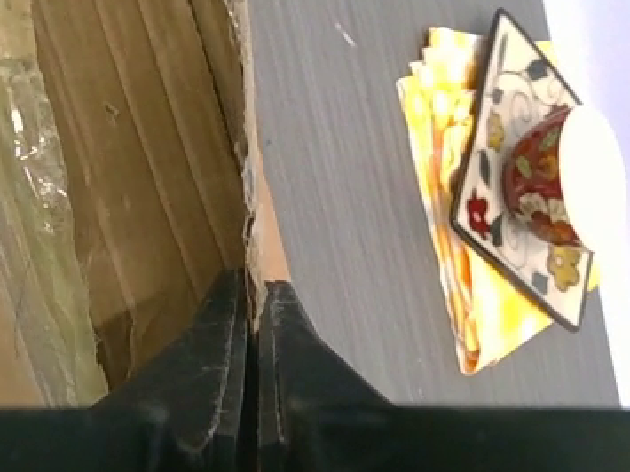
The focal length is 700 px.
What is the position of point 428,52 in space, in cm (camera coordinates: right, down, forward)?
(8.6, -14.1, 53.5)

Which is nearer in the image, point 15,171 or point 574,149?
point 15,171

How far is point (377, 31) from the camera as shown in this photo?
503 mm

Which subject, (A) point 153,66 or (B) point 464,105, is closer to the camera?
(A) point 153,66

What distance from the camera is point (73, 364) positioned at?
12.2 cm

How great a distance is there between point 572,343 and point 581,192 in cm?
21.2

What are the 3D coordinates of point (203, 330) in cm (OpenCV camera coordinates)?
(-1.8, 1.5, 10.8)

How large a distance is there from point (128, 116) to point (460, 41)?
1.615 ft

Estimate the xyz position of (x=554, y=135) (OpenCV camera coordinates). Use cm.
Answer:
(17.8, -7.5, 52.7)

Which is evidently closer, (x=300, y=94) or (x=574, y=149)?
(x=300, y=94)

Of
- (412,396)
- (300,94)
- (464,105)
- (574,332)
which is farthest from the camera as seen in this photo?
(574,332)

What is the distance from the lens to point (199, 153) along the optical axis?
120 mm

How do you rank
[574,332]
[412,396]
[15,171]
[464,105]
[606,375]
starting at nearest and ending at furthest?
[15,171] < [412,396] < [464,105] < [574,332] < [606,375]

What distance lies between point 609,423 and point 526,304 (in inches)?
22.59

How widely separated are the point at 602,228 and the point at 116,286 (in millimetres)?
506

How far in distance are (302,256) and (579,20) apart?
0.466m

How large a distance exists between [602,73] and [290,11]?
1.374 feet

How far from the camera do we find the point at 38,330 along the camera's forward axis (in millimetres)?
122

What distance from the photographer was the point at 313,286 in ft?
1.426

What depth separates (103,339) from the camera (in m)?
0.121

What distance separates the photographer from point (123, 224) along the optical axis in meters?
0.120

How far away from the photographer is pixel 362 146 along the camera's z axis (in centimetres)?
48.1

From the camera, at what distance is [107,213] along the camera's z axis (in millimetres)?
119
